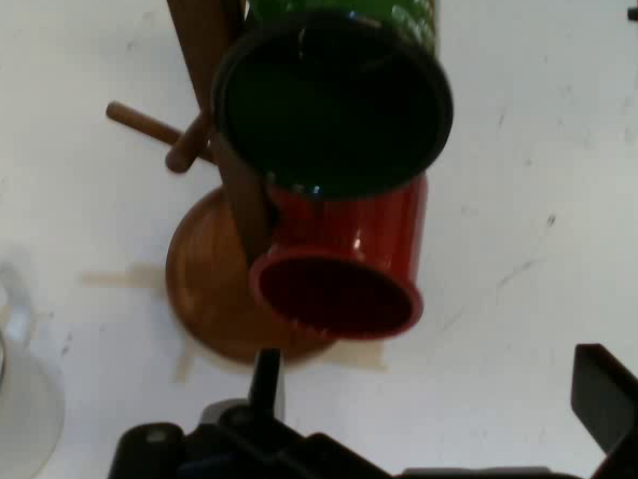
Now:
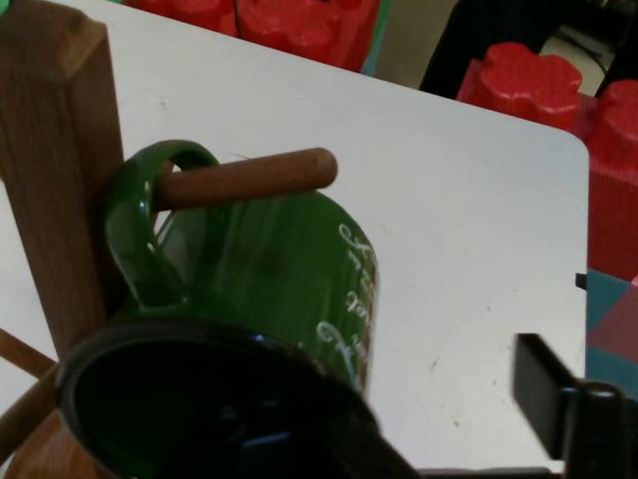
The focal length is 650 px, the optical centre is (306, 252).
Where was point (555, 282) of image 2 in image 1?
[608, 22]
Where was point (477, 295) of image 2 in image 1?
[534, 50]
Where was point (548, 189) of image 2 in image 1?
out of view
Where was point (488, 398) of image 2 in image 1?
[555, 136]
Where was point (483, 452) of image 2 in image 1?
[556, 180]
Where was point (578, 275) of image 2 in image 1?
[629, 10]
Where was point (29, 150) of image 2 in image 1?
out of view
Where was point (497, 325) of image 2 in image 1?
[556, 72]
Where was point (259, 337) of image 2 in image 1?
[352, 13]
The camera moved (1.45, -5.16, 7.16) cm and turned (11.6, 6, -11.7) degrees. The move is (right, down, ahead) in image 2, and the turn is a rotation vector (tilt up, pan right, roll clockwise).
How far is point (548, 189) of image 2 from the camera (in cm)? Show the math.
In image 1: out of view, so can't triangulate
Depth ≈ 60.4 cm
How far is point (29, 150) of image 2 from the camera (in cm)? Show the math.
In image 1: out of view, so can't triangulate
Depth ≈ 14.8 cm
